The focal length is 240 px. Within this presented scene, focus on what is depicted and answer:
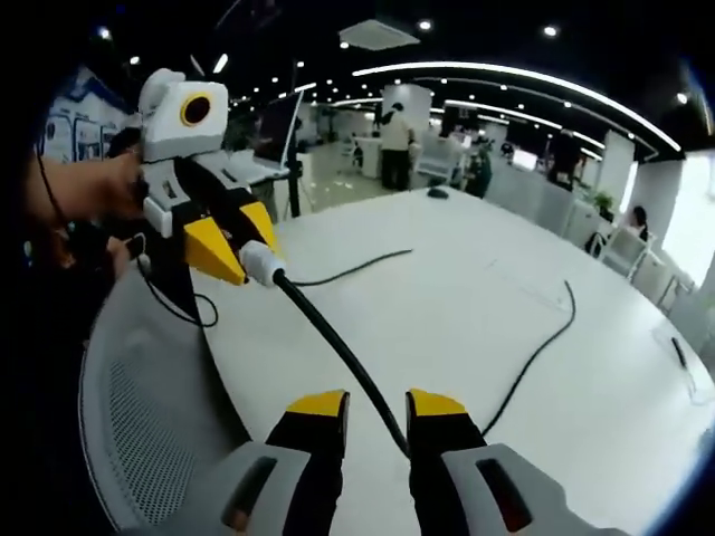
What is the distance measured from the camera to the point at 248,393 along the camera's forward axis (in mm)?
243

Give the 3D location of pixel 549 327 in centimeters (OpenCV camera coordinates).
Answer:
(36.2, 10.1, 36.2)

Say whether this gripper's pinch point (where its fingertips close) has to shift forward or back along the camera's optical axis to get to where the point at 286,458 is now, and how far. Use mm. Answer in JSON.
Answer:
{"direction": "back", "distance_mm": 77}

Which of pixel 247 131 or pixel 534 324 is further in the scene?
pixel 247 131

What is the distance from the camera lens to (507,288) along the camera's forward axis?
1.500 feet

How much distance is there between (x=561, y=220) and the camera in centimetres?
81.2

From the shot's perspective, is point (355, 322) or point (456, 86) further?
point (456, 86)

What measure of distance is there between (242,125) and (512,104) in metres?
5.875

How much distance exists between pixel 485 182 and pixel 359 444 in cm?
266.0

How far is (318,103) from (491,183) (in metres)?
5.387

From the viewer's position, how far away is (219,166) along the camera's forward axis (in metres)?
0.153

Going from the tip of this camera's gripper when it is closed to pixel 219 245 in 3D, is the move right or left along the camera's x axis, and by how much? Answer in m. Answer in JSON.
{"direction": "left", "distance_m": 0.090}

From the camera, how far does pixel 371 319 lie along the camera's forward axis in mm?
367

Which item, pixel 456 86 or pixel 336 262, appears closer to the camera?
pixel 336 262

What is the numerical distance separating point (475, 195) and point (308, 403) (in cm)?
262.8

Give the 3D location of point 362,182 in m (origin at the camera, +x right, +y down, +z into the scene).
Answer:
(-0.091, -1.667, 3.937)

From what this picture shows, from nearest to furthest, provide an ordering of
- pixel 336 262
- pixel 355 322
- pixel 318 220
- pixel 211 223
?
pixel 211 223, pixel 355 322, pixel 336 262, pixel 318 220

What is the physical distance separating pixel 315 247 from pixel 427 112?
5.695 metres

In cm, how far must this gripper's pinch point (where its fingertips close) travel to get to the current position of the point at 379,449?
14.9

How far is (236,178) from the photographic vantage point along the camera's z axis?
0.532ft

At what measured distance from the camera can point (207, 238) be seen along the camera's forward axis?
4.46 inches

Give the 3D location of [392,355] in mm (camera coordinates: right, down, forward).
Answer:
(35, 109, 314)

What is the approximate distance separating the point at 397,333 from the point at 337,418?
280 millimetres

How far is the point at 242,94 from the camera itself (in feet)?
11.759

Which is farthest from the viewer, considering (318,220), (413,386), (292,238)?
(318,220)

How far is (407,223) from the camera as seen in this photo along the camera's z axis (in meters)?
0.689

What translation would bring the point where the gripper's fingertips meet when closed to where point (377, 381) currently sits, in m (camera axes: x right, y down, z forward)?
(0.008, 0.071, 0.154)
